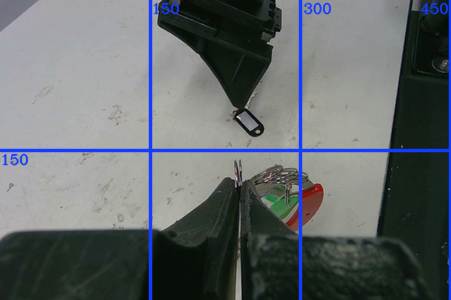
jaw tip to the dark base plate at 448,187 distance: 24.7 cm
